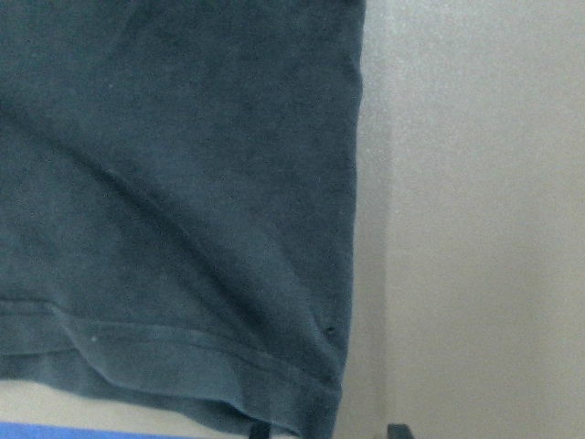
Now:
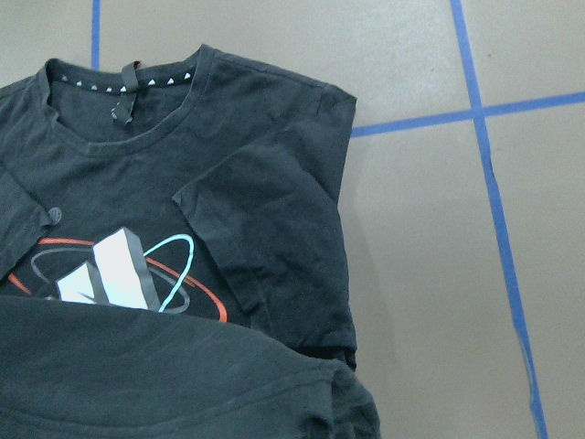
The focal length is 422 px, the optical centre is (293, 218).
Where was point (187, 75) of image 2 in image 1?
out of view
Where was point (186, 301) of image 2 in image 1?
out of view
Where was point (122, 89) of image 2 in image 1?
out of view
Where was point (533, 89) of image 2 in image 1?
out of view
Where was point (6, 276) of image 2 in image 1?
out of view
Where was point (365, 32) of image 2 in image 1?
out of view
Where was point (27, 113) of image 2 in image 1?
out of view
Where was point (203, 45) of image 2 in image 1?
out of view
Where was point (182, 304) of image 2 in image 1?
out of view
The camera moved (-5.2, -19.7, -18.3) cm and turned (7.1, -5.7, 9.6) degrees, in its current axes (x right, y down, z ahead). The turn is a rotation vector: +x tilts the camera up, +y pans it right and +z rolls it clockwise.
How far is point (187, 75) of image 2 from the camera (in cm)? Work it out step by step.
In image 1: out of view, so can't triangulate
Estimated depth ≈ 45.7 cm
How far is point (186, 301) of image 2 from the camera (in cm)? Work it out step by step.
In image 1: out of view, so can't triangulate
Estimated depth ≈ 40.1 cm
